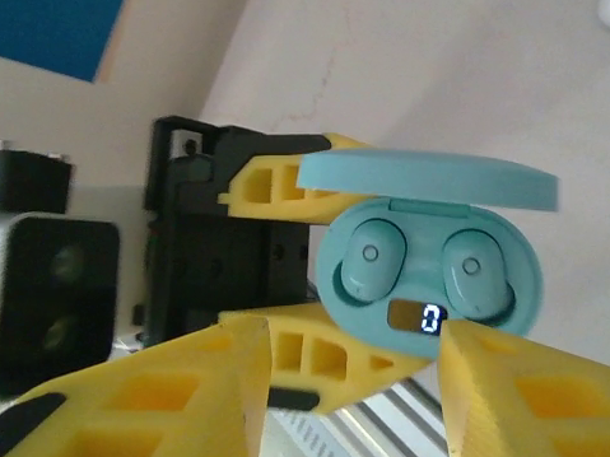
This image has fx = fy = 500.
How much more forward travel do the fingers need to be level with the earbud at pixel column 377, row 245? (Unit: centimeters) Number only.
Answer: 3.6
